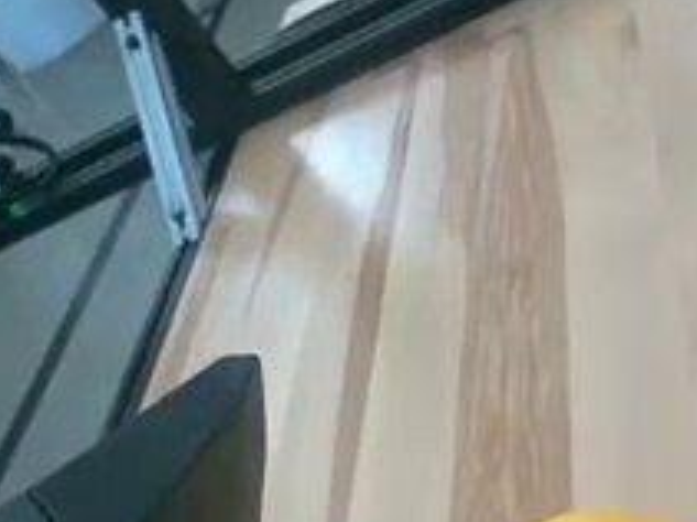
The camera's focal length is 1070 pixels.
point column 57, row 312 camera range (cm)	283.1
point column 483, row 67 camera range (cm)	59.6
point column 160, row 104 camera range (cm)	66.6
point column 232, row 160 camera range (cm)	70.0
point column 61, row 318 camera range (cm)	278.2
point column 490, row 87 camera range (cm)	57.5
